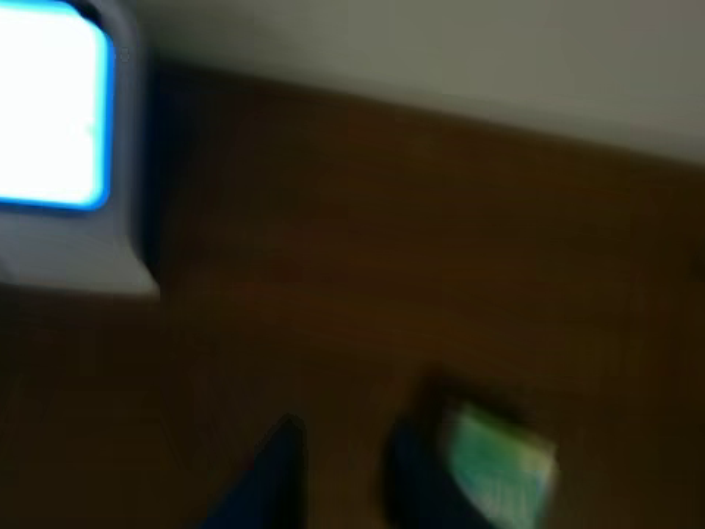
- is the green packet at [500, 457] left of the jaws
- Nope.
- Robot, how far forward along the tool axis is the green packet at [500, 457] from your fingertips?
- About 10.7 cm along the axis.
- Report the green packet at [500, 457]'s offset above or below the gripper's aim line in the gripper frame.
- The gripper should go 11.9 cm down.
